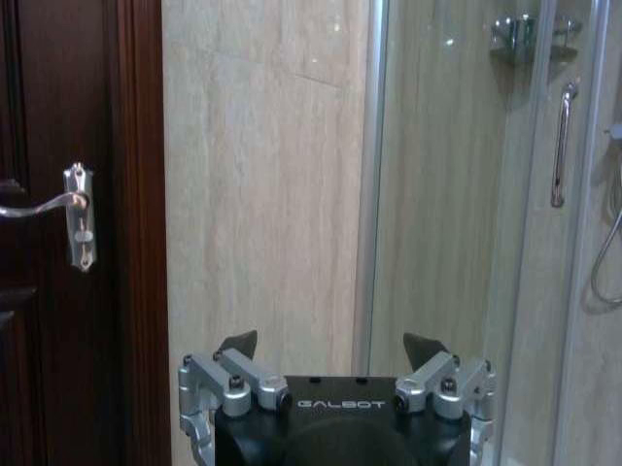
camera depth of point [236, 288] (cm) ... 65.0
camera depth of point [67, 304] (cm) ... 56.8
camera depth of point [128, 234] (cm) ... 51.9
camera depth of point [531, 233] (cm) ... 54.0
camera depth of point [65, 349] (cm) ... 57.3
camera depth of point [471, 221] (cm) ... 61.6
